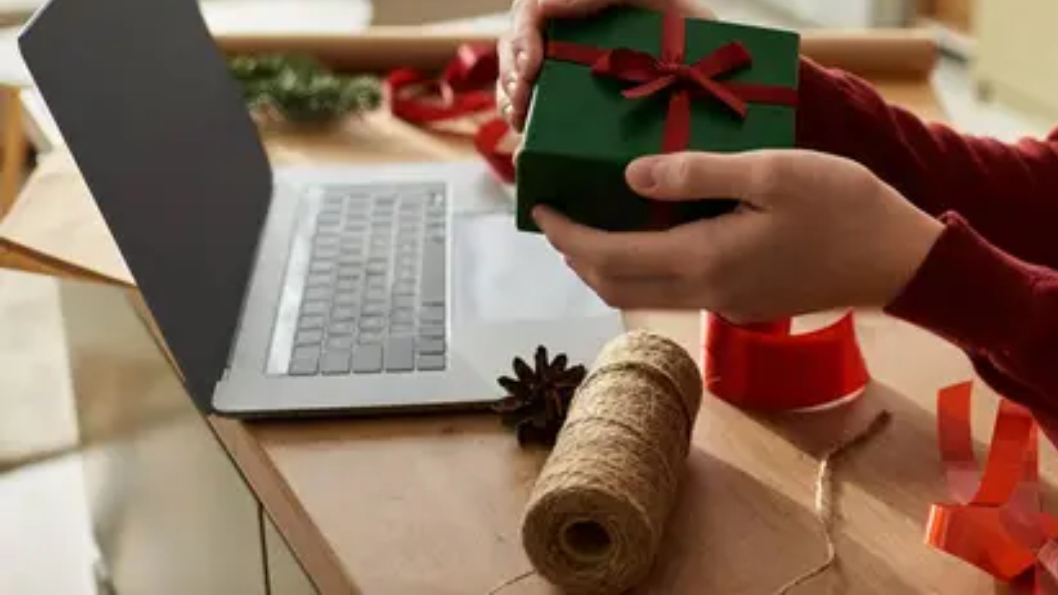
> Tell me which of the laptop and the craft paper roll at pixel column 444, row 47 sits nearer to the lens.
The laptop sits closer.
